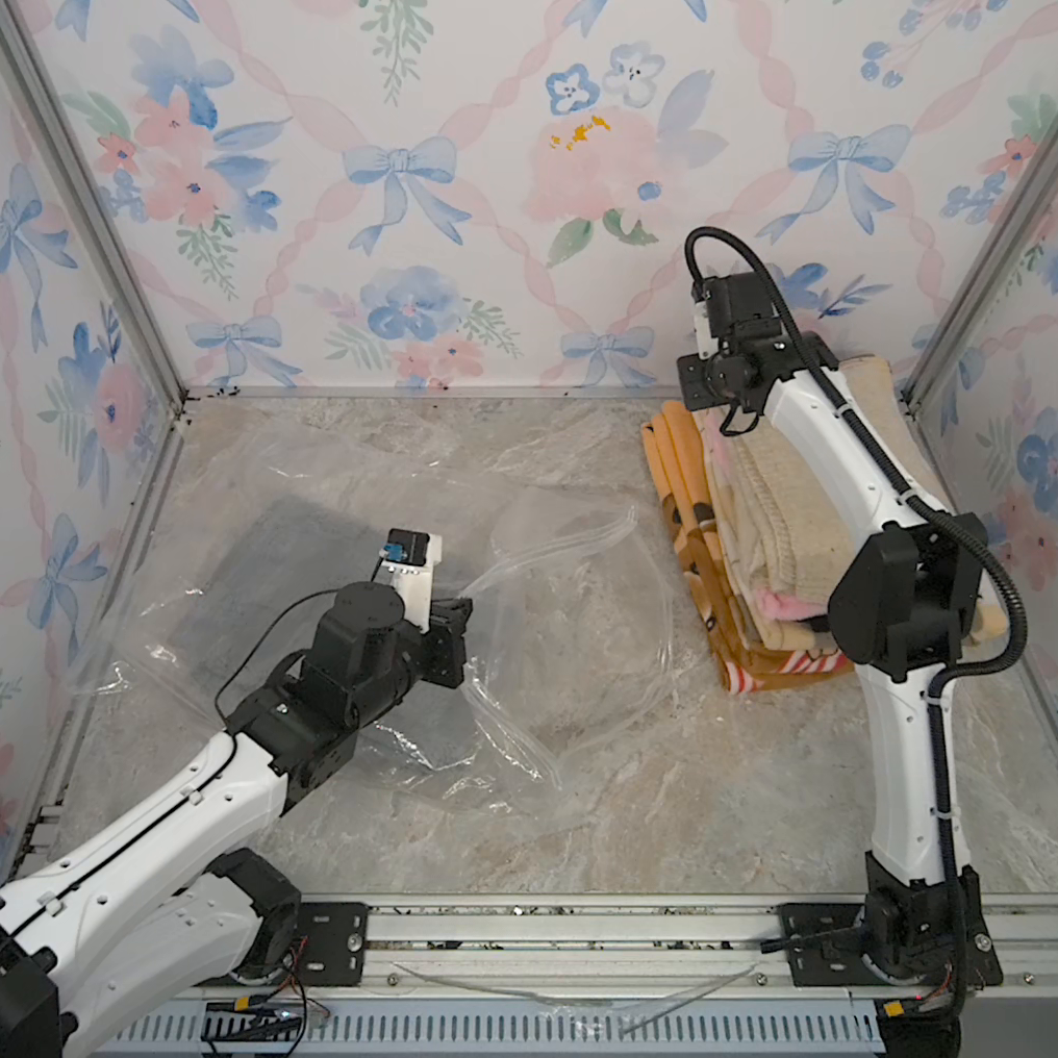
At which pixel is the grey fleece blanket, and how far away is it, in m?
(265, 559), 0.989 m
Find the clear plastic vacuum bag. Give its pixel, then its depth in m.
(574, 612), 0.995 m
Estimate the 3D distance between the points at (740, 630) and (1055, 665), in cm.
40.9
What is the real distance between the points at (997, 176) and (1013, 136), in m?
0.052
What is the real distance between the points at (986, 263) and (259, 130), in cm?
97.3
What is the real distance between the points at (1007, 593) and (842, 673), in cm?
42.1
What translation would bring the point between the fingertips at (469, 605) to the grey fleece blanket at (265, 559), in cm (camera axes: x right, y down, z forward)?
-26.7, -2.8, 17.7
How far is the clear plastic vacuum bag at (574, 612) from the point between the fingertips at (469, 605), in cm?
22.6
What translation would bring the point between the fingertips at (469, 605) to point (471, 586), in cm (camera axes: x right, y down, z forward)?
0.3, -2.2, -1.7
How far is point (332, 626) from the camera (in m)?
0.597
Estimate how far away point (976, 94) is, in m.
0.916
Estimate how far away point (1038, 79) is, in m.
0.895
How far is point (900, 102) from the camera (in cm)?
92.2
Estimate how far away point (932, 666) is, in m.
0.630
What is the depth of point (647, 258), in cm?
108.9
